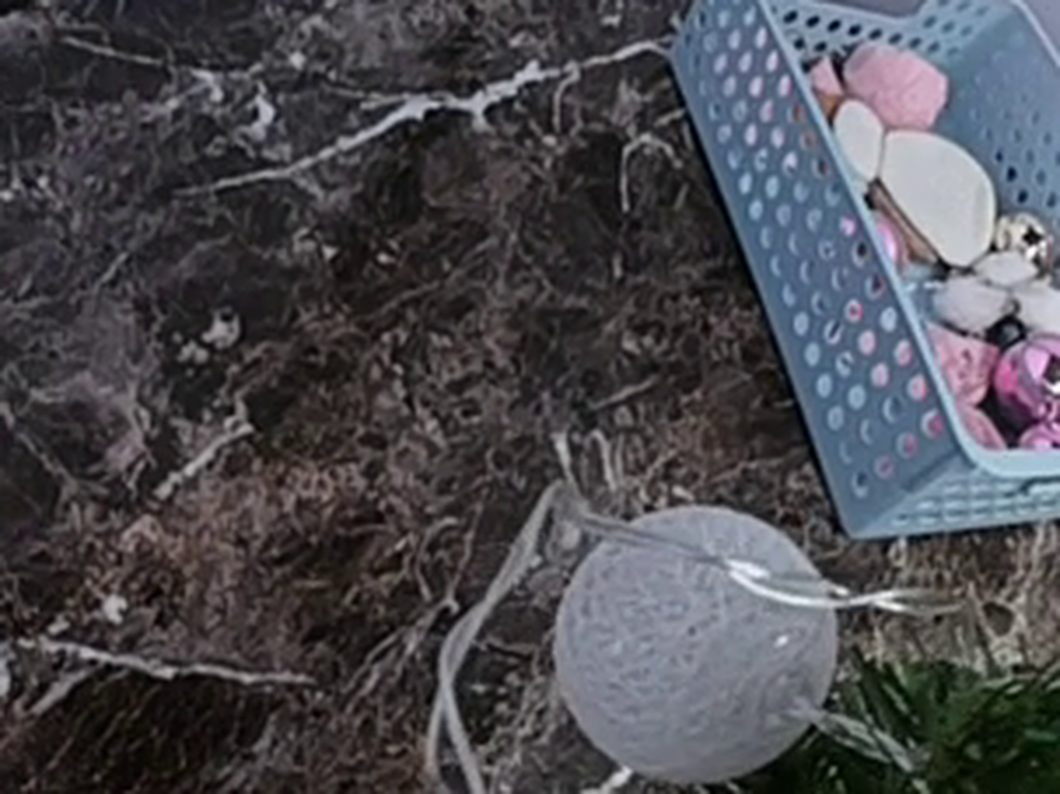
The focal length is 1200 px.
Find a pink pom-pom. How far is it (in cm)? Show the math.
Pixel: (886, 78)
Endpoints: (854, 50), (935, 117)
Size in pixels = √((935 - 854)² + (117 - 50)²) = 105 px
Physical size ≈ 5.5 cm
Depth = focal length × physical size / size in pixels = 1200 × 5.5 / 105 = 62.9 cm
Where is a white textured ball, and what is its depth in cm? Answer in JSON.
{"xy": [690, 673], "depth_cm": 18.9}
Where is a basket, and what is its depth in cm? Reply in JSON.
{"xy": [785, 173], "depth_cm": 49.2}
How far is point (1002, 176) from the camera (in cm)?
61.5
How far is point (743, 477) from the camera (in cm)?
44.7
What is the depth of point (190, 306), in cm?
41.0
